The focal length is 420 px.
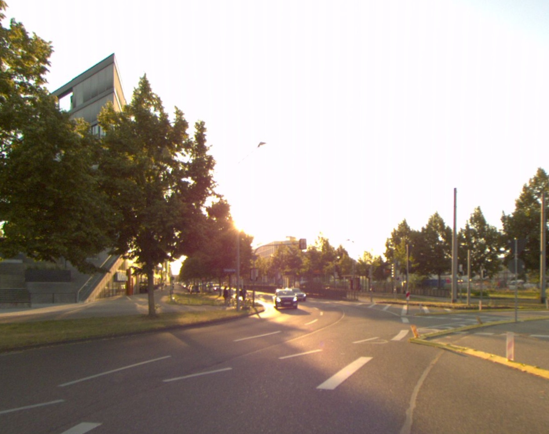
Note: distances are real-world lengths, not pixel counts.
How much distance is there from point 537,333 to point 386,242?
222 feet

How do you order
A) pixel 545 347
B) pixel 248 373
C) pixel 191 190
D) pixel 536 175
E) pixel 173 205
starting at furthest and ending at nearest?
pixel 536 175
pixel 191 190
pixel 173 205
pixel 545 347
pixel 248 373

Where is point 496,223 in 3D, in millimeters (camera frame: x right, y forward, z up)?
(30245, 56809, -1071)

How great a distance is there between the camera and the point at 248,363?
871 cm

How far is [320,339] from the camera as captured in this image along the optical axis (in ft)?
40.3

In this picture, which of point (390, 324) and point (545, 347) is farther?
point (390, 324)

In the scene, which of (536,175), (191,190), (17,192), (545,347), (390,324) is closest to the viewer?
(545,347)

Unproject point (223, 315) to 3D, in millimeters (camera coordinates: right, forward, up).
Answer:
(-2916, 23468, -5634)

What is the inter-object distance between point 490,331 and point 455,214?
1900 cm

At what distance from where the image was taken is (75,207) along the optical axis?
48.6 feet

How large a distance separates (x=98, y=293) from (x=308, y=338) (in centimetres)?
3552

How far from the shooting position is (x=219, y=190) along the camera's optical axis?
77.7 feet

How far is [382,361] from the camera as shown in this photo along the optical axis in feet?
27.2

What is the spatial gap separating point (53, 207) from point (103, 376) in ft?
31.1

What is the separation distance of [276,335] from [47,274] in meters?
35.5

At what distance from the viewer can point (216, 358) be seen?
9334 millimetres

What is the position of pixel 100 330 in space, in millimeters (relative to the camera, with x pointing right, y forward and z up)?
(-7041, 16590, -4611)

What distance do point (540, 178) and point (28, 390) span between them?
55638 mm

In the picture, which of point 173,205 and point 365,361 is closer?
point 365,361

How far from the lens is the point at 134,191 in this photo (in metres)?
19.7

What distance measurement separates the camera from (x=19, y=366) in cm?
904

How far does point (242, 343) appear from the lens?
473 inches

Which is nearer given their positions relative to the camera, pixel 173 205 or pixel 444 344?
pixel 444 344
